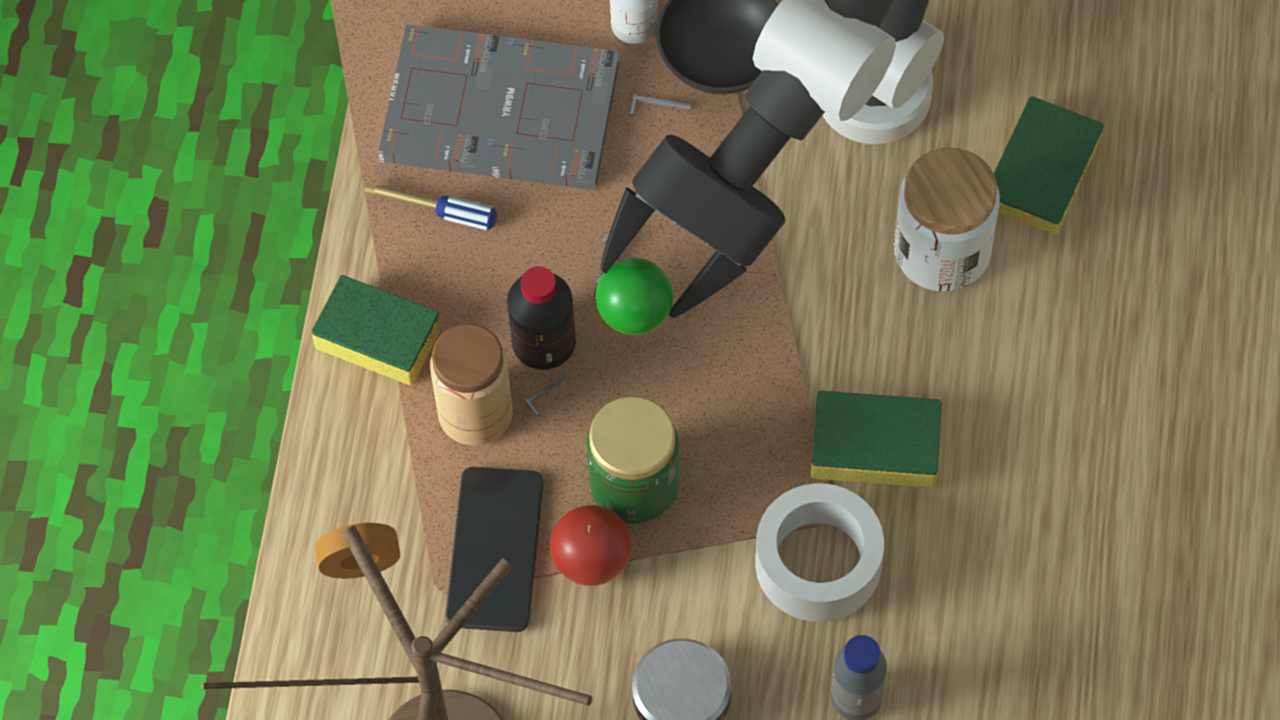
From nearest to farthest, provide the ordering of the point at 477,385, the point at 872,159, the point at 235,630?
the point at 477,385
the point at 872,159
the point at 235,630

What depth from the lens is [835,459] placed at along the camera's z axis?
298.7 cm

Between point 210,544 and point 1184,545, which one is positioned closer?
point 1184,545

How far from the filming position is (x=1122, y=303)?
3.090 m

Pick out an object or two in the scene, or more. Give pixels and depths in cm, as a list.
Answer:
- can (681, 682): 290.2 cm
- book (499, 107): 316.4 cm

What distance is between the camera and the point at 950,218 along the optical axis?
2.991 m

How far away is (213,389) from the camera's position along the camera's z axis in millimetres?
4008

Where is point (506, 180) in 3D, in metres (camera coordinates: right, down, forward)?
(-0.124, -0.167, 3.152)

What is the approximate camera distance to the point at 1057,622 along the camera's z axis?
2957 millimetres

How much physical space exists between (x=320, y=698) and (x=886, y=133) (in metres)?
0.742

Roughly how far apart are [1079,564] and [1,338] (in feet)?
5.167

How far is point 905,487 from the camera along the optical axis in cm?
301.5

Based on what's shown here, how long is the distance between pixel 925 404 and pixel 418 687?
51.2cm

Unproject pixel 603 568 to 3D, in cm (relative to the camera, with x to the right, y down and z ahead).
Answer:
(-3.2, 18.0, 293.0)

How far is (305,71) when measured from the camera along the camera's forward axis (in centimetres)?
419.3

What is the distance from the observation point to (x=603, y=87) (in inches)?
124.85

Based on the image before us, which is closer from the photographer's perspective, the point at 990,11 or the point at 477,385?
the point at 477,385

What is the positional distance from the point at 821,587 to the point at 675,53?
0.569 meters
